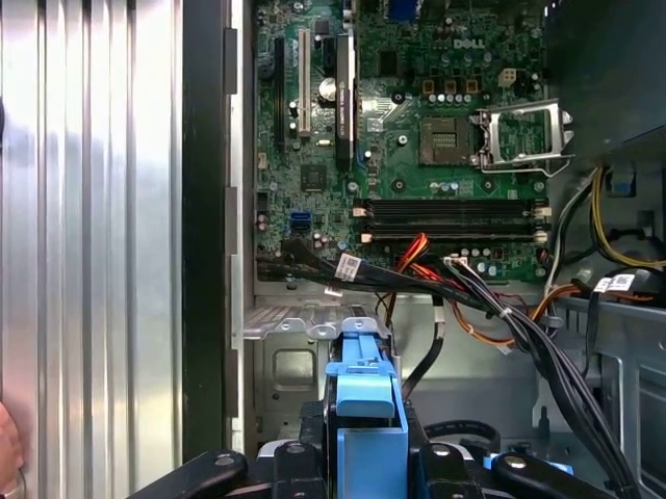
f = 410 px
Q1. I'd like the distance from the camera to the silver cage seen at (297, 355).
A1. Roughly 36cm

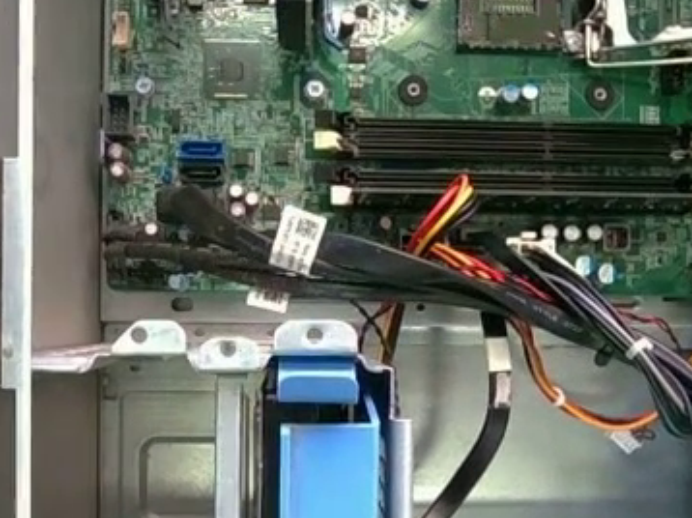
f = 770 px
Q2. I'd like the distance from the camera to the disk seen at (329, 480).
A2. Roughly 16cm

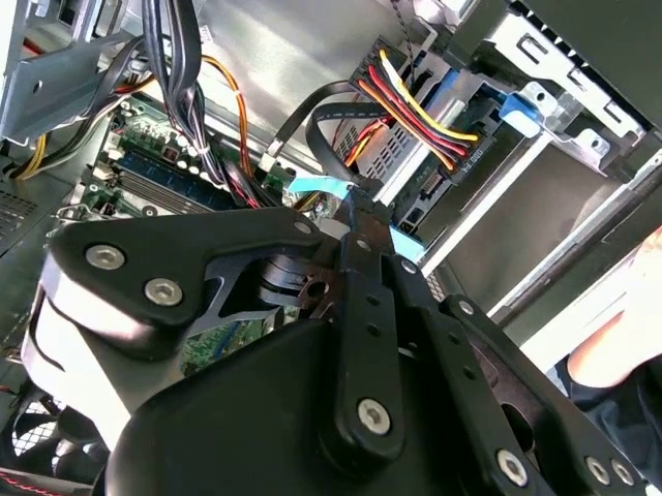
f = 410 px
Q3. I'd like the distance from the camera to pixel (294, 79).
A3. Roughly 30cm

